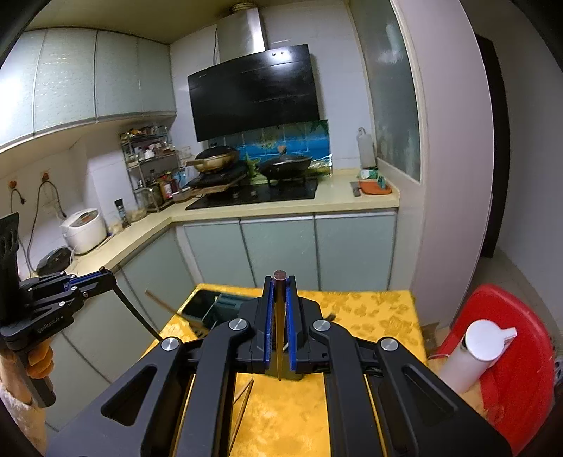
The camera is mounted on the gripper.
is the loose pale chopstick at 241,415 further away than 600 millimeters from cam no
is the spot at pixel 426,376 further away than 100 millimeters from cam no
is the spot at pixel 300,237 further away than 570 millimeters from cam yes
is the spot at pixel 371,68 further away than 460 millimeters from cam yes
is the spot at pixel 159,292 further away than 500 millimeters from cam yes
